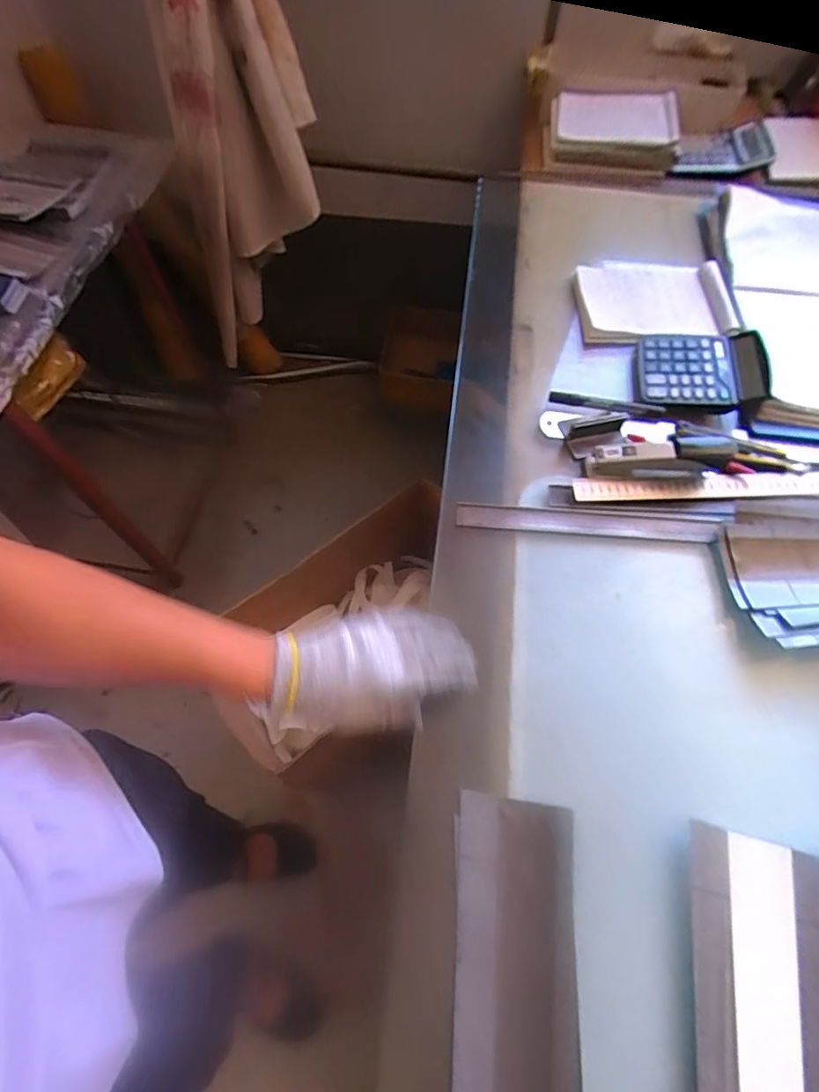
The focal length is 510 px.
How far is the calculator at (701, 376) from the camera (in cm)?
66.7
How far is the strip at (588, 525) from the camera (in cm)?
57.3
